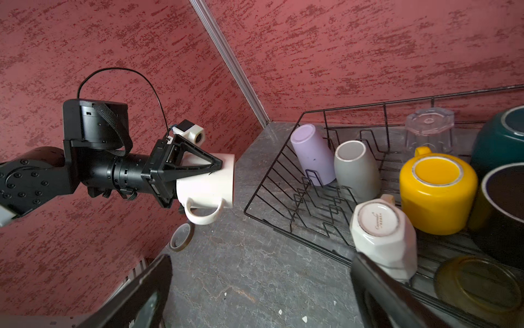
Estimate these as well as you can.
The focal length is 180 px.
Along its longest axis, how long is the lavender tumbler at [315, 156]?
14.6 cm.
What does the yellow mug at [437, 176] measure lengthwise?
11.6 cm.
Width across the lavender tumbler at [315, 156], please.
7.2 cm.
please estimate depth for the white mug at [204, 190]
26.3 cm.
